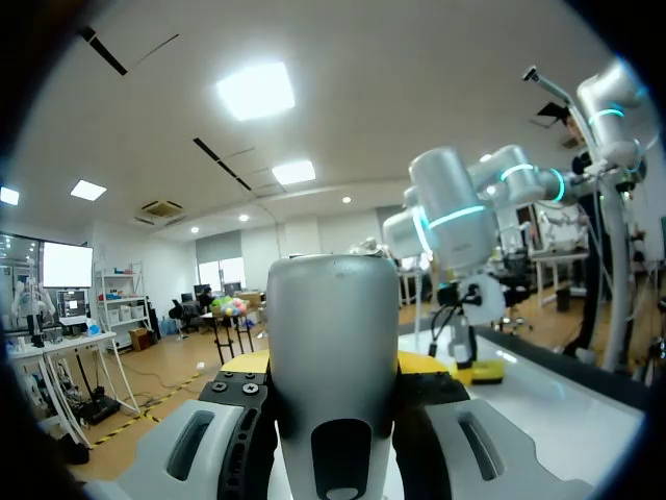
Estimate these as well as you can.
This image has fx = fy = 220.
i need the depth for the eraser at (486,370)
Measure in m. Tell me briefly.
About 0.3 meters.

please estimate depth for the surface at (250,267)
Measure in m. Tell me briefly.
The surface at (250,267) sits about 5.0 meters away.

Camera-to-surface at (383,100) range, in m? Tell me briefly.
1.9 meters, roughly.

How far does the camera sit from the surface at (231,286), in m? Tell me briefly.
About 4.9 meters from the camera.

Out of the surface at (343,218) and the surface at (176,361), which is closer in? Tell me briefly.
The surface at (176,361) is nearer.

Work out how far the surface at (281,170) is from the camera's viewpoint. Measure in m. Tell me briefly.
The surface at (281,170) sits about 3.1 meters away.

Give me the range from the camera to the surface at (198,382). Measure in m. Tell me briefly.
Depth: 1.8 meters.

